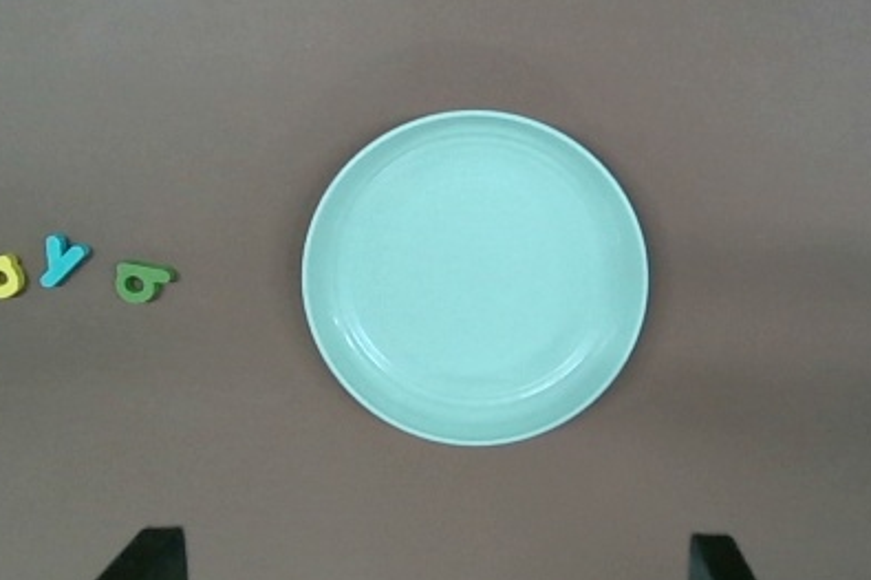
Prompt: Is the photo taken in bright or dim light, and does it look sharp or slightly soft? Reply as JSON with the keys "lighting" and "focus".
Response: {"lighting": "dim", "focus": "slightly soft"}

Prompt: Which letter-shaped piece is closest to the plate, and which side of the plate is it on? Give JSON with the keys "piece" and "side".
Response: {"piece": "green letter", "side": "left"}

Prompt: How big is the gap between the gripper tips and the green plate near (477,276)? No need to be exact.
Response: 0.35 meters.

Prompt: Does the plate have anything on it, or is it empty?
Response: It is empty.

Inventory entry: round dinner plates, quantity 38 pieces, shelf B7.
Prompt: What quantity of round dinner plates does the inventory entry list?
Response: The entry lists 38 pieces.

